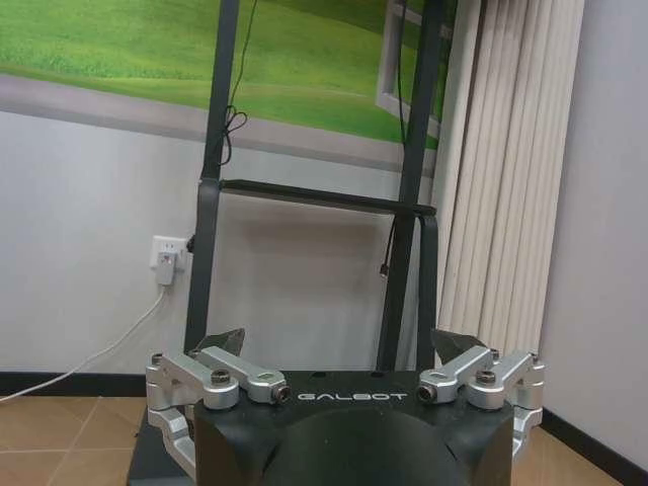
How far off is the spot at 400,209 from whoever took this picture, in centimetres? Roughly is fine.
87 centimetres
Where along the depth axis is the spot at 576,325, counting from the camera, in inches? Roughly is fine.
43 inches
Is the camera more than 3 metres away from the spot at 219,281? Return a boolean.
false
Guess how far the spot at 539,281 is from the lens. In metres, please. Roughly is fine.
1.15 metres
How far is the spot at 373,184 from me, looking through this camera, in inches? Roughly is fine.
46 inches
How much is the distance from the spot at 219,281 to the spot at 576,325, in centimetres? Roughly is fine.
99 centimetres
